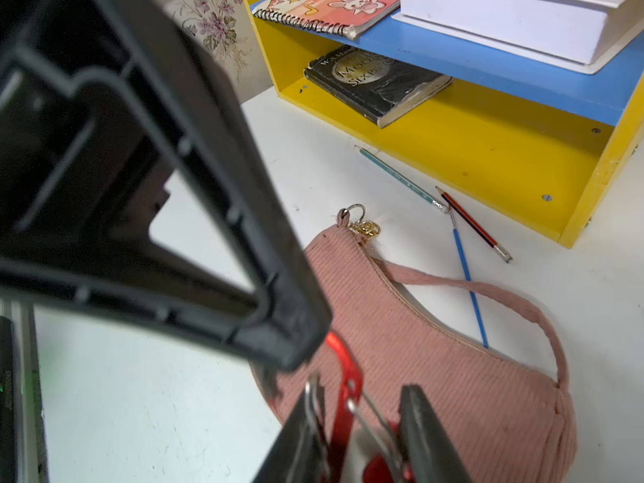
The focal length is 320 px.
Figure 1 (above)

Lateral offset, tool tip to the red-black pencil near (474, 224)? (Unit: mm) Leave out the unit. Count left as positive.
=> -124
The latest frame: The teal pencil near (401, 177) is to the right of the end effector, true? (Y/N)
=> Y.
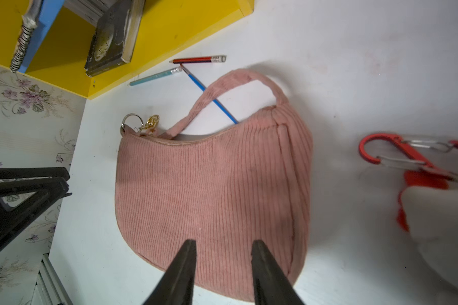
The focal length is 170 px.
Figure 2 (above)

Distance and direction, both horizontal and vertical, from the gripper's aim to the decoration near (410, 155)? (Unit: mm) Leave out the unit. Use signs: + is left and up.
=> -118, 38
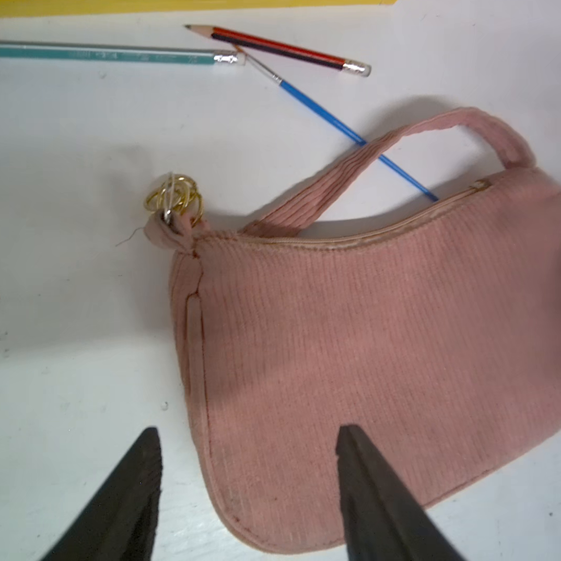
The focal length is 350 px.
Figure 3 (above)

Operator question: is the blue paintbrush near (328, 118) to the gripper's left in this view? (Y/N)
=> N.
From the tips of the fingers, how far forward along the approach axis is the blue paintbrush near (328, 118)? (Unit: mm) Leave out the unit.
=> 172
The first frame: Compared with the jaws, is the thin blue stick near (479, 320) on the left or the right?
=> right
